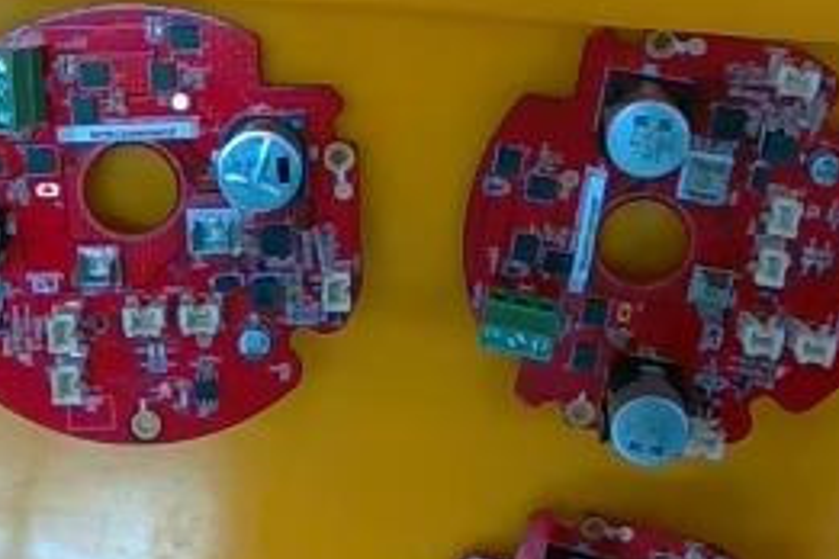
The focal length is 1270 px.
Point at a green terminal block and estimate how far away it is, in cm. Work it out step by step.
Pixel: (522, 329)
Opposite edges: (484, 320), (557, 332)
Apparent size = sqrt((557 - 484)**2 + (332 - 320)**2) = 74 px
Real size ~ 1.5 cm
Depth = focal length * real size / apparent size = 1270 * 1.5 / 74 = 25.7 cm
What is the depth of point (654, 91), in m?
0.250
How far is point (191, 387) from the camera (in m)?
0.262
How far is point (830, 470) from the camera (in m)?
0.293
